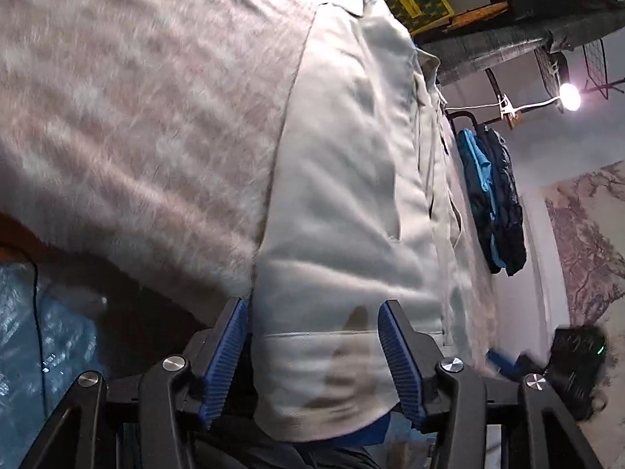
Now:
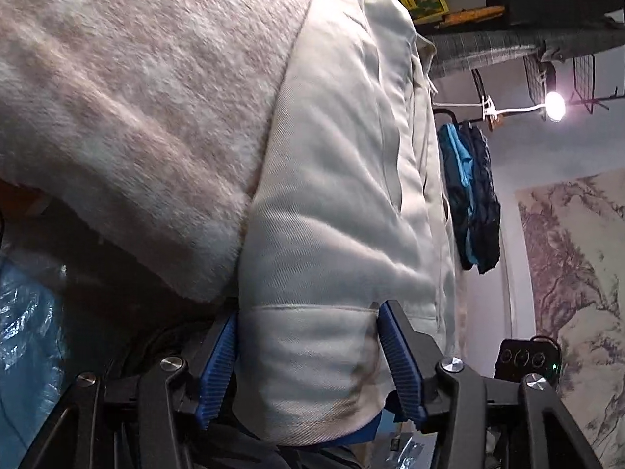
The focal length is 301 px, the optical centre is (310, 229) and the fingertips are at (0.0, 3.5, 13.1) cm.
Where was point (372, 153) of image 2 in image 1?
[366, 191]
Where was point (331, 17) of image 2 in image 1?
[323, 58]
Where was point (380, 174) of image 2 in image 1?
[375, 208]
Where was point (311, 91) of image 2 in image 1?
[305, 142]
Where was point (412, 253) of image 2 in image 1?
[412, 276]
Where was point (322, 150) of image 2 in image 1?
[314, 199]
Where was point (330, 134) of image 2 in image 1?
[321, 183]
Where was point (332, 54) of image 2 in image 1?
[323, 100]
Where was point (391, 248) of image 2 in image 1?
[388, 275]
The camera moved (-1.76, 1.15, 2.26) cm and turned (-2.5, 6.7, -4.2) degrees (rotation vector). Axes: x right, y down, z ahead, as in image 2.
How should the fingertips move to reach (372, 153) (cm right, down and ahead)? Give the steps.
In image 1: (366, 191)
Lens distortion: small
Without the rotation = (366, 191) rotated by (2.5, -6.7, 4.2) degrees = (334, 181)
Disparity in x = 334 − 372 = -38 px
Pixels from centre = 334 − 310 = 24 px
Depth = (focal length × move right − pixels from centre × move ahead) ÷ disparity = (301 × (-1.76) − 24 × 2.26) ÷ (-38) = (-529.76 − 54.24) ÷ (-38) = -584 ÷ (-38) = 15.4 cm
Right of the camera ≈ 3.3 cm
Down from the camera ≈ -4.1 cm
From the fingertips = (right, down, depth) − fingertips = (3.3, -4.1, 15.4) − (0.0, 3.5, 13.1) = (3.3, -7.6, 2.3) cm
If I closed now, would that point be between the fingertips? no
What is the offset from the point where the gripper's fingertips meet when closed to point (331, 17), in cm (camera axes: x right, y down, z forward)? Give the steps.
In image 1: (323, 58)
Lens distortion: significant, but it mostly cancels in the depth
Without the rotation = (323, 58) rotated by (2.5, -6.7, 4.2) degrees = (301, 40)
Disparity in x = 301 − 331 = -30 px
Pixels from centre = 301 − 310 = -9 px
Depth = (focal length × move right − pixels from centre × move ahead) ÷ disparity = (301 × (-1.76) − (-9) × 2.26) ÷ (-30) = (-529.76 − (-20.34)) ÷ (-30) = -509.42 ÷ (-30) = 17.0 cm
Right of the camera ≈ 1.4 cm
Down from the camera ≈ -14.7 cm
From the fingertips = (right, down, depth) − fingertips = (1.4, -14.7, 17.0) − (0.0, 3.5, 13.1) = (1.4, -18.2, 3.9) cm
If I closed now, would that point be between the fingertips? no
